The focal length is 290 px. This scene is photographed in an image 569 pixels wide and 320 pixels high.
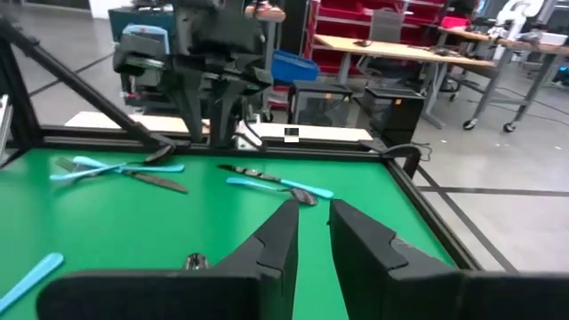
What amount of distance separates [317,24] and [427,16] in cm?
135.7

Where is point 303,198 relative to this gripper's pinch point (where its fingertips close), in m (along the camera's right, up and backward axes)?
(0.019, -0.046, -0.387)

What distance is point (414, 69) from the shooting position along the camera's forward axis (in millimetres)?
3323

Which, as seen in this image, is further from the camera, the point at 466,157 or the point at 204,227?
the point at 466,157

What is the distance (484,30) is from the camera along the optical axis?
2.989m

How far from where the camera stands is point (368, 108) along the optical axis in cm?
229.0

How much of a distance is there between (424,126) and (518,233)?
157.1 cm

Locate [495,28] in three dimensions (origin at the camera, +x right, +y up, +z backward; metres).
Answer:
(1.927, 1.229, -2.614)

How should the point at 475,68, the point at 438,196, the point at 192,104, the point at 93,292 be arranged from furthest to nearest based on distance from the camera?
the point at 475,68, the point at 438,196, the point at 192,104, the point at 93,292

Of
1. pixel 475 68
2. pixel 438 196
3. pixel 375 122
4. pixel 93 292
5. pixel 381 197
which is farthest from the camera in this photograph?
pixel 475 68

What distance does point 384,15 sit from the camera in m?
3.008

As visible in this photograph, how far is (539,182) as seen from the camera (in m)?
2.249

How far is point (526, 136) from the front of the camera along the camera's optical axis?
3096mm

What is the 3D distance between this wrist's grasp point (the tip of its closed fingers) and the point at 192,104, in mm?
248

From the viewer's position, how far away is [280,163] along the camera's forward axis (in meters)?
0.605

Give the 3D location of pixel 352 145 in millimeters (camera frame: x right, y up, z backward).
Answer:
(155, 38, -671)

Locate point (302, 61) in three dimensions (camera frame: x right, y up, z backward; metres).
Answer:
(0.155, 0.941, -2.711)

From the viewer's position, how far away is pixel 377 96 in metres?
2.162

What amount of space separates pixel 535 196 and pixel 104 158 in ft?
8.716

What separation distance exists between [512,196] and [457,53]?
1.716 meters

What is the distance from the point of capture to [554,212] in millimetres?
1927

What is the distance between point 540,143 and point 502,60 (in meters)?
1.020

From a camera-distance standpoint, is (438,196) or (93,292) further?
(438,196)

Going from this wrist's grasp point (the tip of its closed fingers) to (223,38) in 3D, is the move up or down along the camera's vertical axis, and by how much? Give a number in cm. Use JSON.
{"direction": "up", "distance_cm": 14.8}

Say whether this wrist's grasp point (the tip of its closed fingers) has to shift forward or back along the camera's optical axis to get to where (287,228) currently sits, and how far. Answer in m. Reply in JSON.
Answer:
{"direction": "back", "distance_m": 0.031}

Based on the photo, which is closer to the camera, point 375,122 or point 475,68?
point 375,122

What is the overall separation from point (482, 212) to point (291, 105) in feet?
4.954
